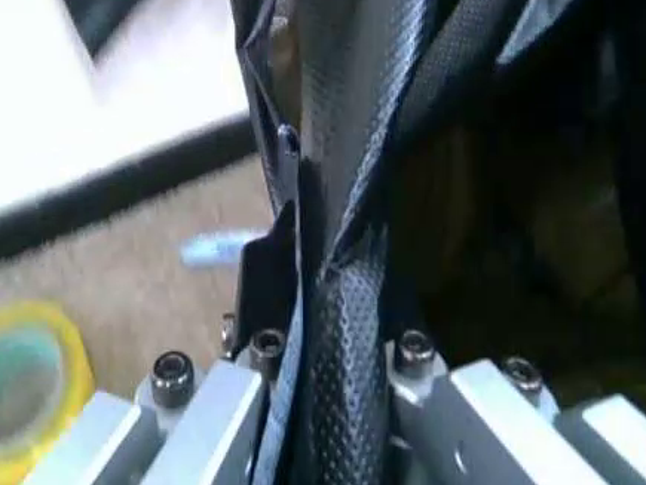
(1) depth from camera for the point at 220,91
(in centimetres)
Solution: ~50.0 centimetres.
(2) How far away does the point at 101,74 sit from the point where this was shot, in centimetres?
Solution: ~41.5 centimetres.
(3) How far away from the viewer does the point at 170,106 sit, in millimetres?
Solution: ~474 millimetres.
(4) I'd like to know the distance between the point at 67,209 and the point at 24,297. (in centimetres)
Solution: ~7.6 centimetres.
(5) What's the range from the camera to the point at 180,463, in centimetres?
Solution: ~7.1 centimetres.
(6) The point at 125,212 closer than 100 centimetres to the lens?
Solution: Yes.
